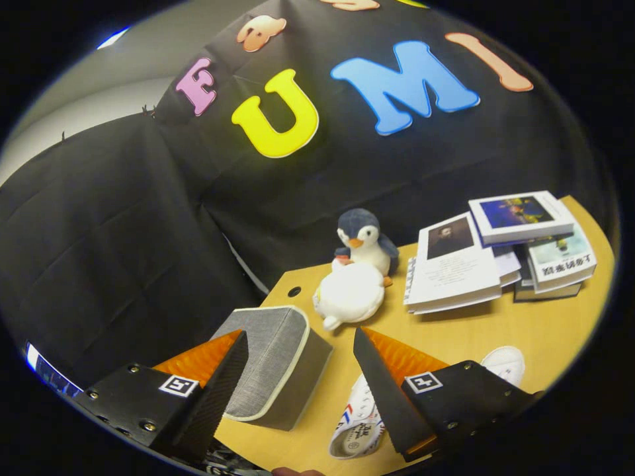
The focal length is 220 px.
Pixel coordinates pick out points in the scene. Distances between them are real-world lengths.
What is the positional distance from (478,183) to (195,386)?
28.32 inches

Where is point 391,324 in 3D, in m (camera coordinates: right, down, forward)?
(0.157, 0.203, 0.400)

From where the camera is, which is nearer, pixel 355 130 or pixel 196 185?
pixel 355 130

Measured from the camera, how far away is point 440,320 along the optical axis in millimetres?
339

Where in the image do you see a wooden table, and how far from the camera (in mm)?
[467, 330], 281 mm

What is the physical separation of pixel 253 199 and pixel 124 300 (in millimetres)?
805

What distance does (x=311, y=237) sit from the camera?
86.1 centimetres

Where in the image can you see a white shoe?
(358,422)

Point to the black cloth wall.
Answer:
(123, 231)

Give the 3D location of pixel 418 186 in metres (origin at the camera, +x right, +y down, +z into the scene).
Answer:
(0.299, -0.175, 0.578)

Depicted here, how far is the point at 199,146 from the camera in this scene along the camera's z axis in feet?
2.863

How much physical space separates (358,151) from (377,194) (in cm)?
16.4

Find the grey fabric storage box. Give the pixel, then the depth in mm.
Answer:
[275, 363], 279 mm

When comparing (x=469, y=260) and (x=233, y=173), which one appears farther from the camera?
(x=233, y=173)

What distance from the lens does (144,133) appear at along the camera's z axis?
0.892 m

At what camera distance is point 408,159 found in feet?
1.778

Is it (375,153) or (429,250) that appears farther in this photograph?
(375,153)

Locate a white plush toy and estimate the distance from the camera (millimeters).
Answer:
(349,294), 450 millimeters

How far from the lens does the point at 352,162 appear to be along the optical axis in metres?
0.624

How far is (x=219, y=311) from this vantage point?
970mm

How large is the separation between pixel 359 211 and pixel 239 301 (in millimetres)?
884

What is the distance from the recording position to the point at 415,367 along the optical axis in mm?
86
